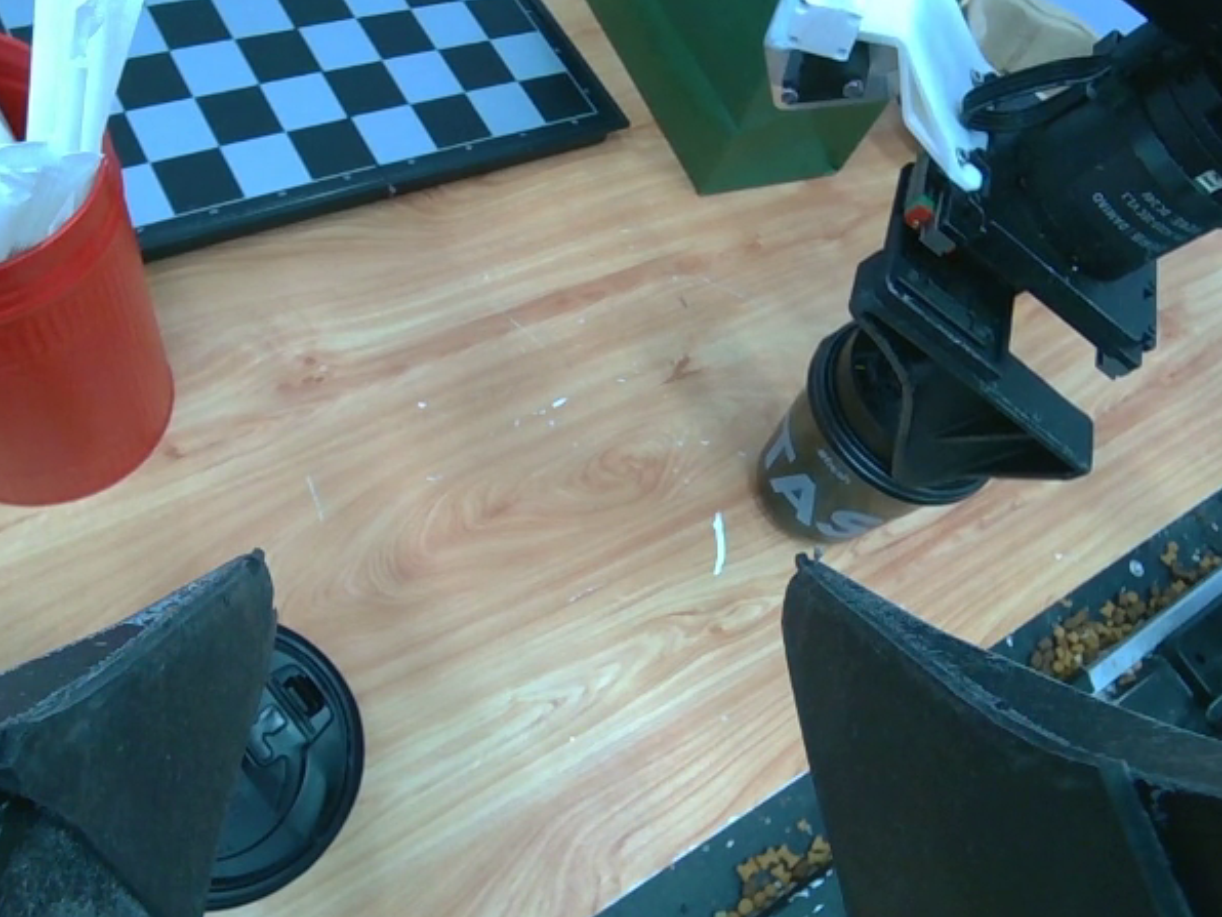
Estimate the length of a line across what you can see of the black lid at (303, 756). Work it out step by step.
Actual size ≈ 7.6 cm
Edges: (265, 895), (330, 664)
Size in pixels = √((330 − 265)² + (895 − 664)²) = 240 px
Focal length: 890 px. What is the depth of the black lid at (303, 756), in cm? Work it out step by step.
Depth = focal length × actual size ÷ size in pixels = 890 × 7.6 ÷ 240 = 28.2 cm
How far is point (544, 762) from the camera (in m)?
0.38
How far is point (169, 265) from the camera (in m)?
0.44
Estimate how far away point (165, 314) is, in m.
0.43
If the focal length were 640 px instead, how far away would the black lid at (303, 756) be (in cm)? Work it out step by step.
Depth = focal length × actual size ÷ size in pixels = 640 × 7.6 ÷ 240 = 20.3 cm
